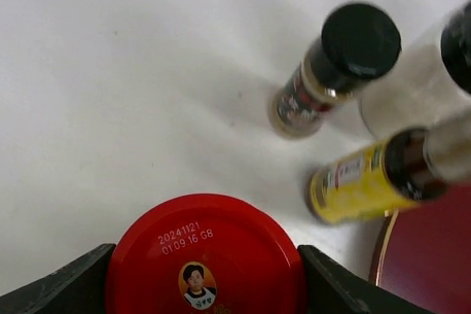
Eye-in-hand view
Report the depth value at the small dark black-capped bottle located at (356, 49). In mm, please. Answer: 191
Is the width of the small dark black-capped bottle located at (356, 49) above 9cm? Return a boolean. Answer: false
